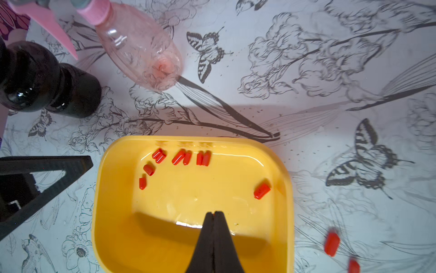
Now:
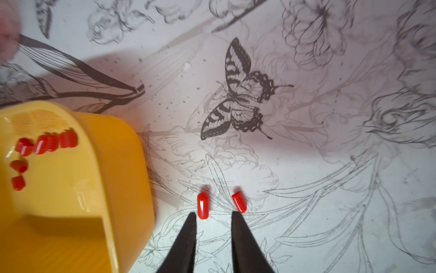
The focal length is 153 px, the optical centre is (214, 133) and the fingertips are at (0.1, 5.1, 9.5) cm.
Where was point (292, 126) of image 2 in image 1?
[412, 193]
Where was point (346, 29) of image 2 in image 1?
out of view
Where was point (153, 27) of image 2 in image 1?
[296, 96]
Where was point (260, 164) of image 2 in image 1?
[380, 218]
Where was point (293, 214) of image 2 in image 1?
[409, 268]
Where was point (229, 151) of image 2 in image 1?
[351, 200]
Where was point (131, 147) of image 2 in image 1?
[281, 177]
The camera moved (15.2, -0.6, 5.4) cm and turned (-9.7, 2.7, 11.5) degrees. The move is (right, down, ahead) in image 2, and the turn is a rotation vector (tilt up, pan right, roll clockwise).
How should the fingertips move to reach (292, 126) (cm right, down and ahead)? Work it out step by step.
Match in image 1: (412, 193)
Lens distortion: small
With the camera's turn undone = (412, 193) rotated by (9.7, -2.7, -11.5) degrees = (394, 127)
Parallax in x = 394 - 292 = 102 px
Pixels from centre = 394 - 214 = 180 px
Depth = (focal length * move right - pixels from centre * move ahead) / parallax = (153 * 15.2 - 180 * 5.4) / 102 = (2325.6 - 972) / 102 = 1353.6 / 102 = 13.3 cm
Right of the camera = (x - centre x) * depth / focal length = (292 - 214) * 13.3 / 153 = 6.8 cm
Down from the camera = (y - centre y) * depth / focal length = (126 - 133) * 13.3 / 153 = -0.6 cm
Offset = (right, down, depth) - fingertips = (6.8, -0.6, 13.3) - (0.1, 5.1, 9.5) = (6.7, -5.7, 3.8) cm
Between the fingers? no
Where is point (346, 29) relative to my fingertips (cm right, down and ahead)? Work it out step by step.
Match in image 1: out of view, so can't triangulate
Depth: about 12.0 cm
Right of the camera: about 10.4 cm
Down from the camera: about -7.6 cm
Offset = (right, down, depth) - fingertips = (10.4, -7.6, 12.0) - (0.1, 5.1, 9.5) = (10.3, -12.7, 2.5) cm
Between the fingers? no
